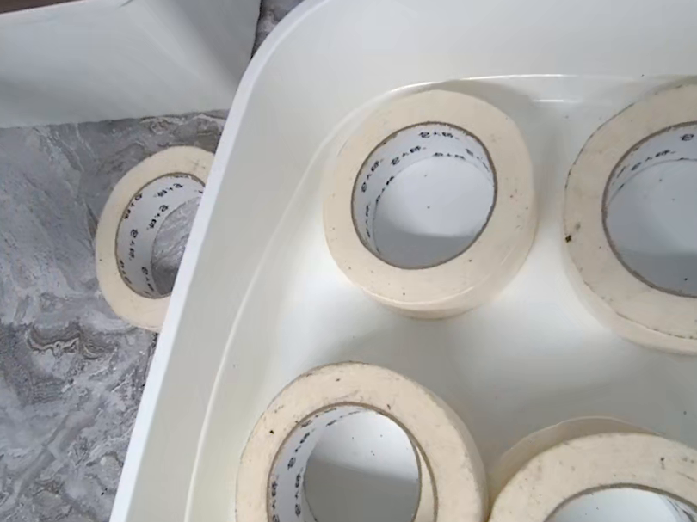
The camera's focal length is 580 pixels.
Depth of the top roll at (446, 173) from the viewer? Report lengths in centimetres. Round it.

36 cm

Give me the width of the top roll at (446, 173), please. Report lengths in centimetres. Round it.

12 cm

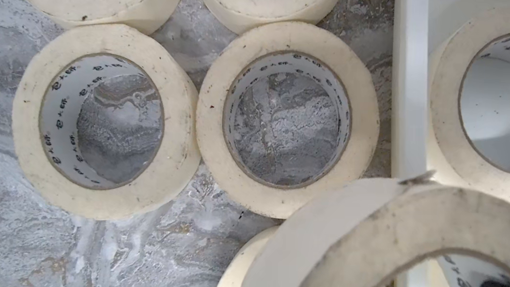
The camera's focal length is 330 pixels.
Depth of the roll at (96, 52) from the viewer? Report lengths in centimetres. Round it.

21 cm

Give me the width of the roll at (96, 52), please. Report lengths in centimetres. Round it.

12 cm

